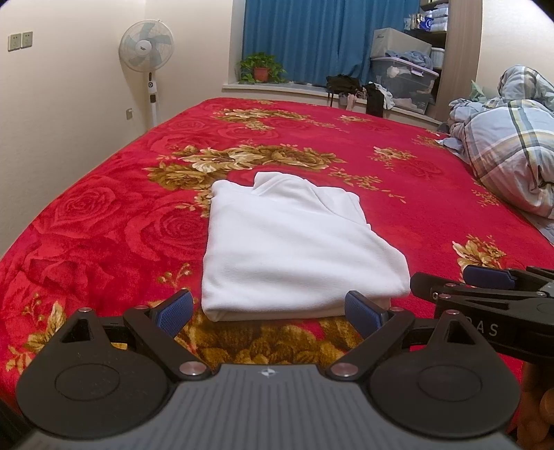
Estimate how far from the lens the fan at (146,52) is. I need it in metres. 1.394
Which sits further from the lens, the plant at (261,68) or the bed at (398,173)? plant
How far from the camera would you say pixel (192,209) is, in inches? 17.2
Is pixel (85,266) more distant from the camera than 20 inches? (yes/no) No.
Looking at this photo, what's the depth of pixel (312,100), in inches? 76.8
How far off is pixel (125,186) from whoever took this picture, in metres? 0.484
